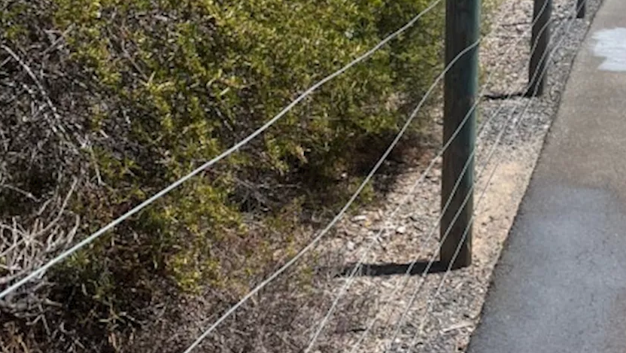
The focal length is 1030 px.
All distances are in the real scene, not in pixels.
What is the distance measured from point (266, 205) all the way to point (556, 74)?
4.83 meters

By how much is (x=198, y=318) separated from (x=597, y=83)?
18.8 feet

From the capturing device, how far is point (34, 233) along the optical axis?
3.96 m

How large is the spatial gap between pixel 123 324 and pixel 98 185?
68 cm

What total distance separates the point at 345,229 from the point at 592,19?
7.14 meters

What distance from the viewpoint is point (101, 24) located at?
4.00m

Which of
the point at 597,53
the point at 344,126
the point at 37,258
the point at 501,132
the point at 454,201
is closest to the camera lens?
the point at 37,258

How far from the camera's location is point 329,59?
5.13 m

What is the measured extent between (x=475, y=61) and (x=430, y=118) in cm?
233

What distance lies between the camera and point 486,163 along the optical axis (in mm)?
7043

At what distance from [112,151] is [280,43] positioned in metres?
0.93

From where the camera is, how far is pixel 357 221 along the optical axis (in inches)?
243

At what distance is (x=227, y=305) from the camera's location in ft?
15.3

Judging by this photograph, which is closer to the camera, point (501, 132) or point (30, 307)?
point (30, 307)

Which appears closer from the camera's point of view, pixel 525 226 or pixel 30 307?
pixel 30 307

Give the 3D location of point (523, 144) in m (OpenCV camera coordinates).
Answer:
(1.56, -0.24, 7.55)

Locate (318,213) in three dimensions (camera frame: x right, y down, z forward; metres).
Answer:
(0.03, 0.22, 6.22)

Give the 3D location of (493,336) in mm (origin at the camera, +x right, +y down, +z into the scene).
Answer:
(839, 739, 4760)

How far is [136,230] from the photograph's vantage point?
14.0 ft

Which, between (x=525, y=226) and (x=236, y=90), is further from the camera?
(x=525, y=226)

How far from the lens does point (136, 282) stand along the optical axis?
445 cm

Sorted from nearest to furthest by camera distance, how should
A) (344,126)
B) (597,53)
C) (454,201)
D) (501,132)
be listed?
(454,201), (344,126), (501,132), (597,53)

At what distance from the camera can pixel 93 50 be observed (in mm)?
3933
